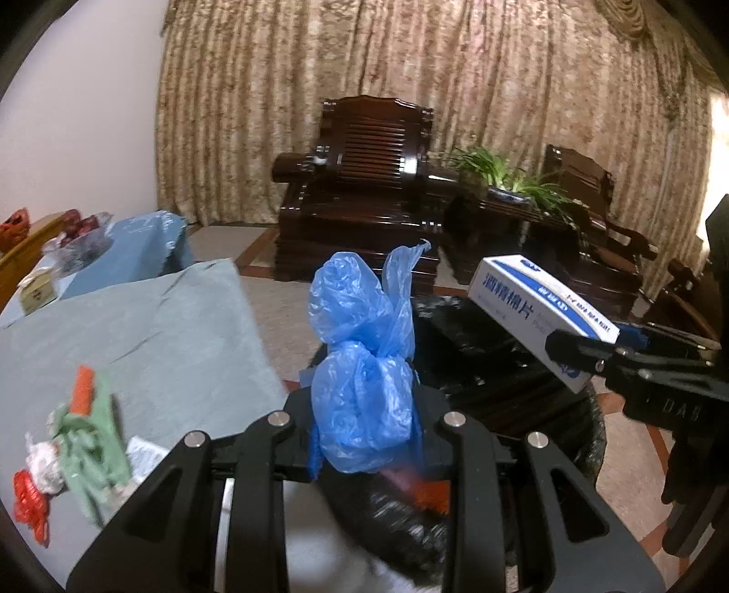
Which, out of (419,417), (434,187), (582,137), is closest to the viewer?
(419,417)

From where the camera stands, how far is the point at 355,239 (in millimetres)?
1246

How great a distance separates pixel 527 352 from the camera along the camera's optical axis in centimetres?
32.9

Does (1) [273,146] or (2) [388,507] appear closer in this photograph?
(2) [388,507]

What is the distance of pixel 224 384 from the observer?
0.261 meters

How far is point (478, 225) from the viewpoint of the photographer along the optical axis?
1378 mm

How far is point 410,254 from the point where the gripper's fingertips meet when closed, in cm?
6.1

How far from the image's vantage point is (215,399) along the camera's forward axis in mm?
247

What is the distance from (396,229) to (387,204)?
0.392m

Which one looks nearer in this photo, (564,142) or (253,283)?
(253,283)

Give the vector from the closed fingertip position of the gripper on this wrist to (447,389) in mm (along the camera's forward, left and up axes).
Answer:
(289, -129, -110)

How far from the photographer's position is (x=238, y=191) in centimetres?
193.1

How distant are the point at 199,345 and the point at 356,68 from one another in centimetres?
191.3

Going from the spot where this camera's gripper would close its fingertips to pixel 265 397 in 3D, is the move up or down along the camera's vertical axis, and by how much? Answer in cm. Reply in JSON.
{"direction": "down", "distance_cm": 5.8}

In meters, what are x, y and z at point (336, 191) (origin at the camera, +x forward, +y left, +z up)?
(1.653, 0.189, 0.673)

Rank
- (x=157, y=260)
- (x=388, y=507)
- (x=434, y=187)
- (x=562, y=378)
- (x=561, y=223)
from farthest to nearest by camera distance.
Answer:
(x=561, y=223) > (x=434, y=187) > (x=157, y=260) > (x=388, y=507) > (x=562, y=378)

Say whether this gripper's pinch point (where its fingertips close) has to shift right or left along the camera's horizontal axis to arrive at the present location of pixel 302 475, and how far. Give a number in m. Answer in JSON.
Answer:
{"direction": "left", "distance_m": 0.018}

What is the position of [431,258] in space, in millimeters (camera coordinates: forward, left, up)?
(1256, -293, 188)

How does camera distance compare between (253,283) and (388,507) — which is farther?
(253,283)

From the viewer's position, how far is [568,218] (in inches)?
50.60

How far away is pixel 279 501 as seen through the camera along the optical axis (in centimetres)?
5.2

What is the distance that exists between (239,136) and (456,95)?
5.195 ft

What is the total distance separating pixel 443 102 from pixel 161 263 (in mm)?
1855

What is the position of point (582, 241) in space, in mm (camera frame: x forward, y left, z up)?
(1231, -1238, 334)

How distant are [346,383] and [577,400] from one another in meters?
0.315

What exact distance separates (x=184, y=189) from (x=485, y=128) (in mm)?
2392

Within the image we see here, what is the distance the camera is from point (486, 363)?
1.244 ft
